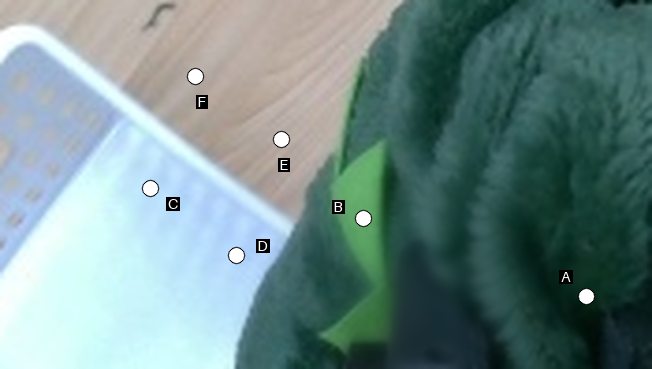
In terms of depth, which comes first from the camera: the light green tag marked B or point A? point A
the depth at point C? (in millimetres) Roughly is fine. 387 millimeters
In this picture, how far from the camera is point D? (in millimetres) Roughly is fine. 367 millimeters
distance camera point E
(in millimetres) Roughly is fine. 377 millimeters
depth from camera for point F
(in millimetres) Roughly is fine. 397 millimeters
